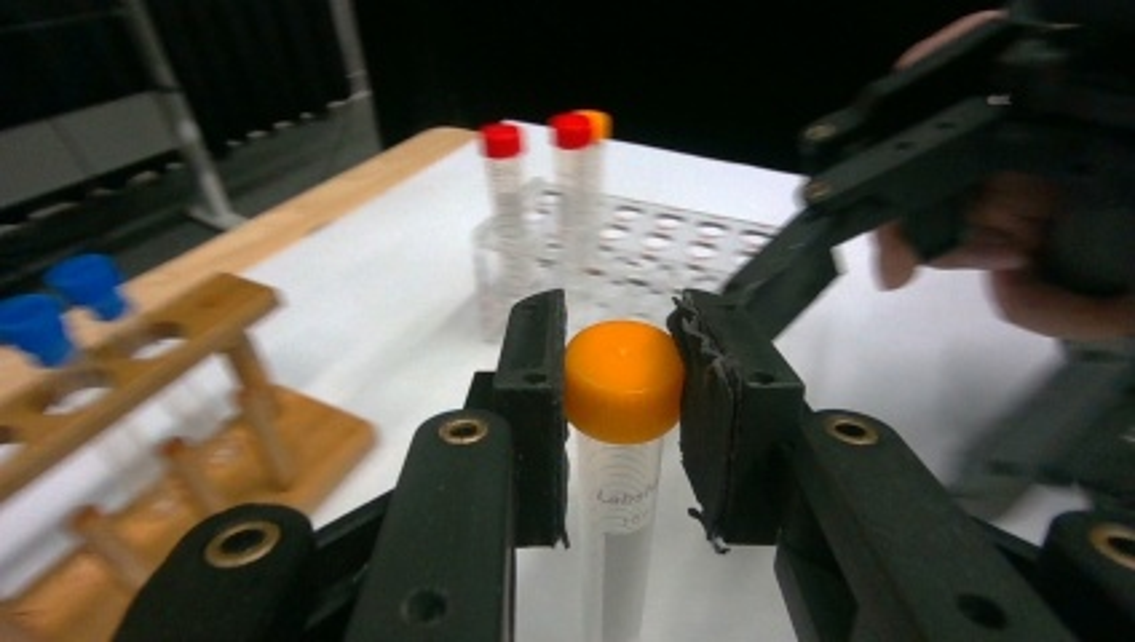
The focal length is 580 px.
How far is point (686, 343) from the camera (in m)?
0.085
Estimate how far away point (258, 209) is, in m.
1.770
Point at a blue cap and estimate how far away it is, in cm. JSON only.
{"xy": [84, 276], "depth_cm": 19.2}
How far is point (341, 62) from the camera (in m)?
2.411
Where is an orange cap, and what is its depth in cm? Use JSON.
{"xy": [619, 359], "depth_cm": 8.7}
